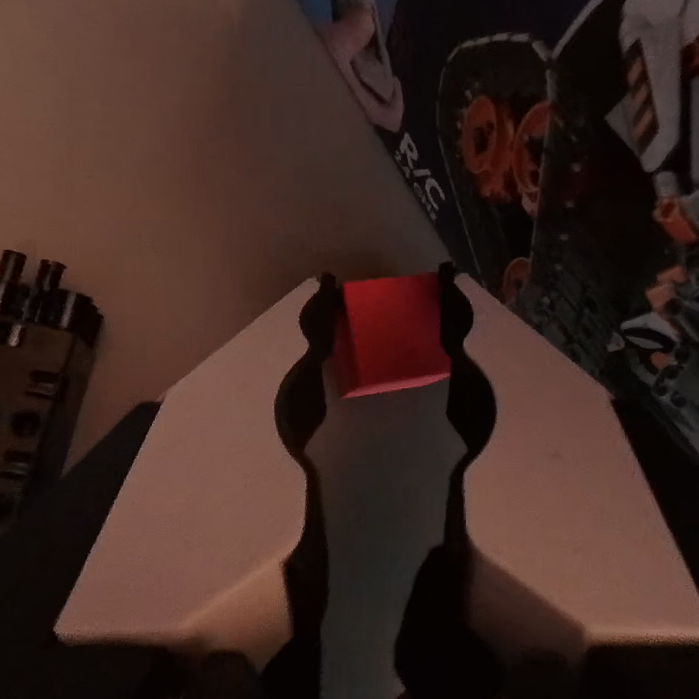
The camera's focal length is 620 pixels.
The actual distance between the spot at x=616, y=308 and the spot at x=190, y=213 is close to 4.4 in.
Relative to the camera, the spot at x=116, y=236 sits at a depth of 6.4 in.
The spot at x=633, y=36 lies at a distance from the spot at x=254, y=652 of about 3.7 in.
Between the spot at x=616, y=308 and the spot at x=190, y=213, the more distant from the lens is the spot at x=190, y=213.
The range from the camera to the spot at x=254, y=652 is 2.9 in.
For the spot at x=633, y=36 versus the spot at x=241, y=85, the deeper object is the spot at x=241, y=85.
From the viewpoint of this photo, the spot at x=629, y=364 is 4.8 in away.
